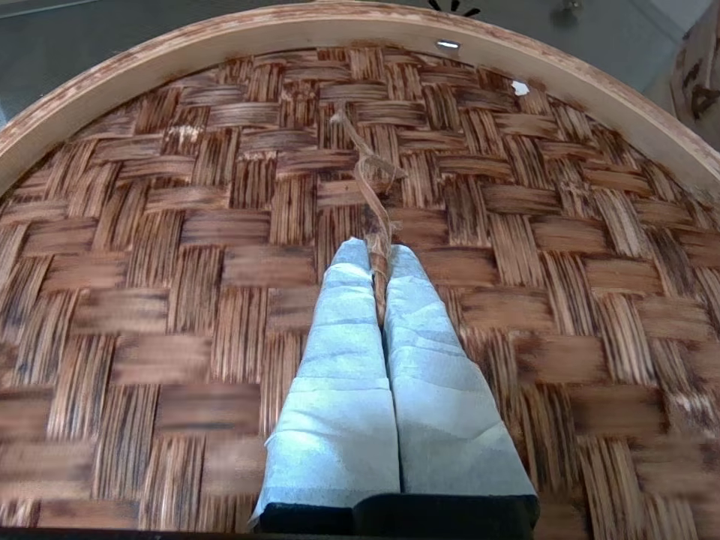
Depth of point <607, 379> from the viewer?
~12.8 centimetres.
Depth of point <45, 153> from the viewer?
~15.4 centimetres.
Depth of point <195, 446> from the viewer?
~11.2 centimetres.
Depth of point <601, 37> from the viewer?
~44.3 centimetres.
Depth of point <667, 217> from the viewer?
~16.3 centimetres.
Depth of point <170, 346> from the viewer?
~12.3 centimetres.
